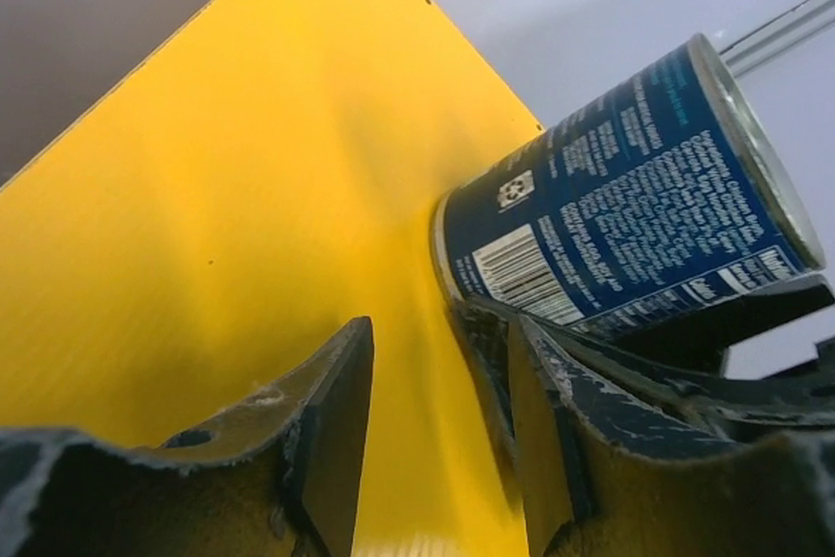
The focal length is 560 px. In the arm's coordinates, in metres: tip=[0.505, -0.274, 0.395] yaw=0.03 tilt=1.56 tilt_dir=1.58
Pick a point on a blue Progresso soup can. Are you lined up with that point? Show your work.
Blue Progresso soup can: at (647, 211)
Going straight down, the gripper lands at: (366, 362)
Error right in the picture ≈ 0.028 m
Error up in the picture ≈ 0.025 m
Picture right, in the arm's axes = (cos(yaw), sin(yaw)) = (cos(0.03), sin(0.03)) = (1.000, 0.030)
Picture up, in the arm's axes = (-sin(yaw), cos(yaw)) = (-0.030, 1.000)
Move = error right × picture right + error up × picture up = 0.028 × (1.000, 0.030) + 0.025 × (-0.030, 1.000) = (0.027, 0.026) m
Goal = tip + move = (0.505, -0.274) + (0.027, 0.026) = (0.532, -0.248) m
Distance to move = √(0.027² + 0.026²) = 0.037 m
Lined up (within 0.02 m)? 0.037 ≥ 0.02, so no
